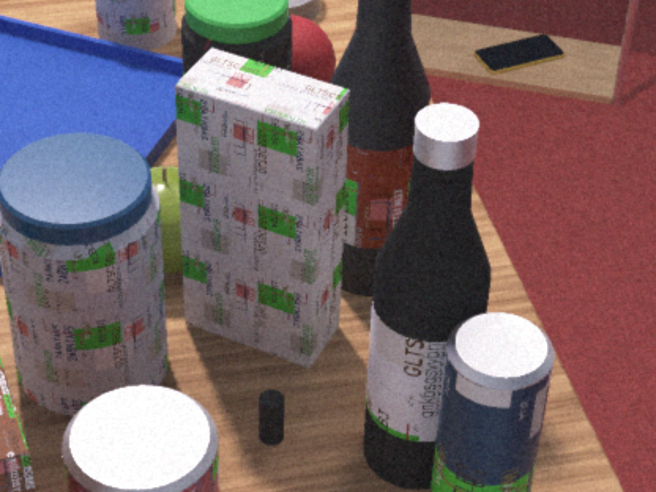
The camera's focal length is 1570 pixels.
Q1. I want to know how far the cap at (272, 417) is from the camera.
A1. 87.6 cm

Q2. does the camera sit more than 40 cm from the can at (489, 431)
True or false?
A2. true

Q3. Depth reading at the box at (262, 204)?
A3. 87.4 cm

Q4. Give me the range from the camera to the spot at pixel (451, 85).
A4. 278.9 cm

Q5. distance from camera to the spot at pixel (193, 219)?
A5. 90.7 cm

